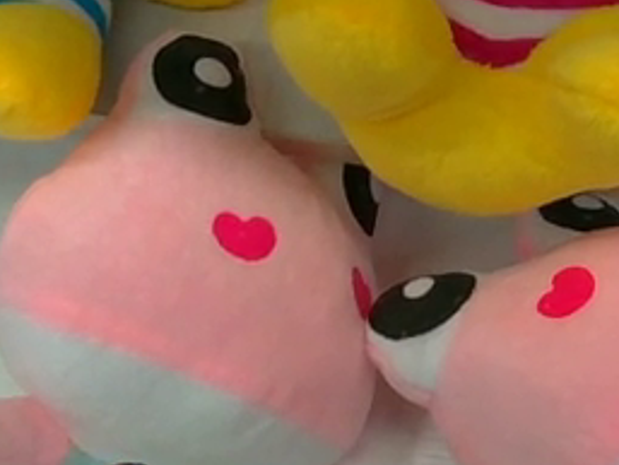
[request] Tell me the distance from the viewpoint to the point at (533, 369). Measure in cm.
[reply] 21.7 cm
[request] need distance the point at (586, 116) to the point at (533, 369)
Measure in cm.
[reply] 6.5 cm
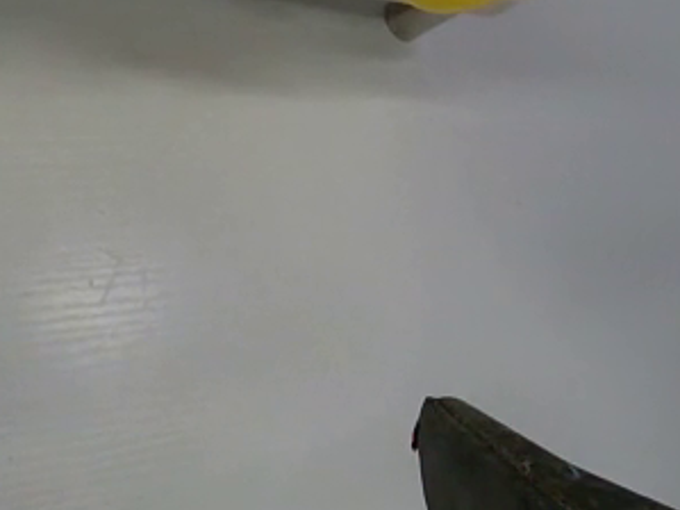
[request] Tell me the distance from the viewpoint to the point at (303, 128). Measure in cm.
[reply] 45.1 cm
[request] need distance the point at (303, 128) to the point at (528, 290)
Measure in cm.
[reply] 18.2 cm
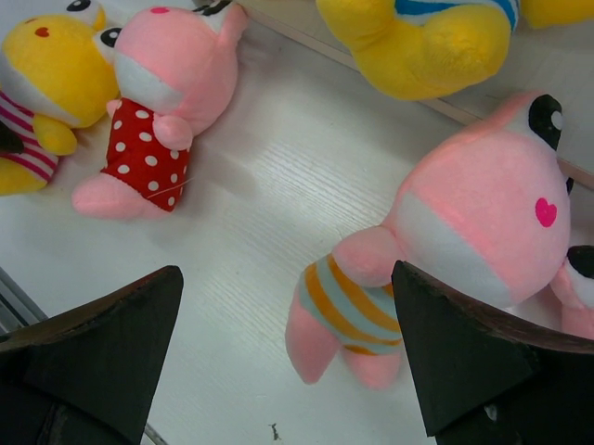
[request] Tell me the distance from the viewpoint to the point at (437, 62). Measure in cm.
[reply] 15.8 cm
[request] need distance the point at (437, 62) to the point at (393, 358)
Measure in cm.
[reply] 17.9 cm
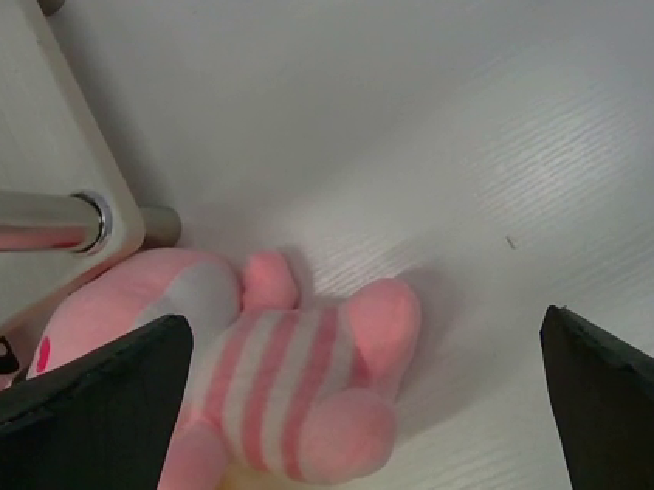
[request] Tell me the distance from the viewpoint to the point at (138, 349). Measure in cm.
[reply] 12.2 cm
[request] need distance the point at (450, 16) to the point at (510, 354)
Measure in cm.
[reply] 17.4 cm
